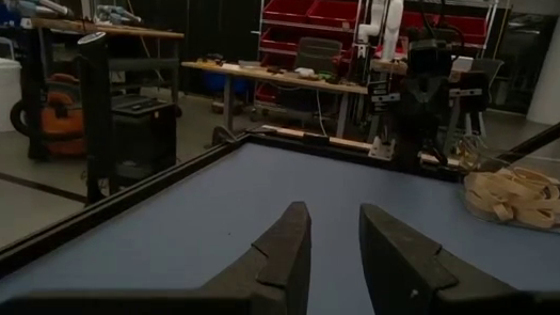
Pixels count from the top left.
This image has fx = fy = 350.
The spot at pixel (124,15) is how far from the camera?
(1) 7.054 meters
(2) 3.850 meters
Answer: 2
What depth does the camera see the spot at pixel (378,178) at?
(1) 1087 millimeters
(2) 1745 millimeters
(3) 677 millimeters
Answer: 3
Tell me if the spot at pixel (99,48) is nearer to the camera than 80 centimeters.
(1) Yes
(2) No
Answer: 2
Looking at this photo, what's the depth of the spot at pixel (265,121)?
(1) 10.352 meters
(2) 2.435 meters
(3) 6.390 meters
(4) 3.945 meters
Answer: 4
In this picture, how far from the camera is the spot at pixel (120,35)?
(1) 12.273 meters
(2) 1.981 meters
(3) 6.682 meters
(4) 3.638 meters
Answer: 4
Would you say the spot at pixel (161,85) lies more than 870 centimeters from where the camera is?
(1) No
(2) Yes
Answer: 1
